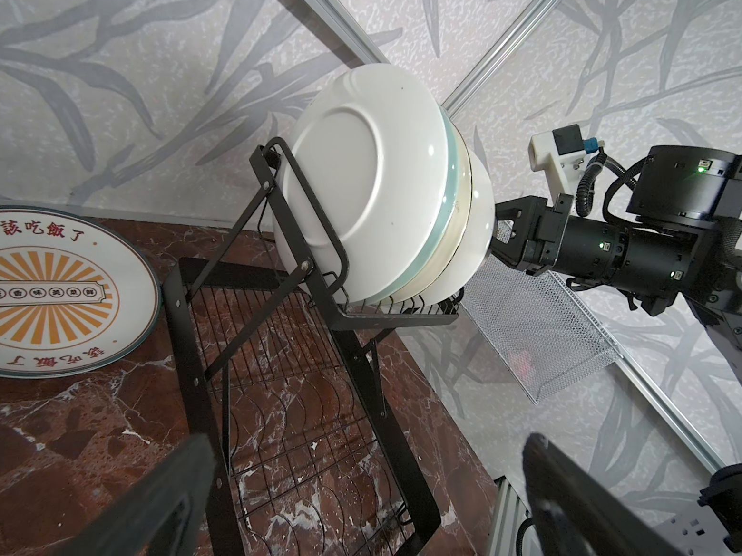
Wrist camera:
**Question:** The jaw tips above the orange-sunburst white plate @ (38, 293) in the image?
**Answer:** no

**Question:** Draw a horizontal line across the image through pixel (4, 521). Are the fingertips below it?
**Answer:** no

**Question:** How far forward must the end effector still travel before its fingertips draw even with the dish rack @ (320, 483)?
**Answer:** roughly 20.3 centimeters

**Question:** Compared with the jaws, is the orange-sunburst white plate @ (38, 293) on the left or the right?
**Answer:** left

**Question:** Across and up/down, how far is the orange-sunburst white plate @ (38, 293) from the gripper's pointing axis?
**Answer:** left 34.0 centimeters, down 8.2 centimeters

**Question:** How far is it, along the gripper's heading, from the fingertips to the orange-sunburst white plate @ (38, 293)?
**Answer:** roughly 23.0 centimeters

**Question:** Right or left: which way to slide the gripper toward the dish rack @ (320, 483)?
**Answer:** left

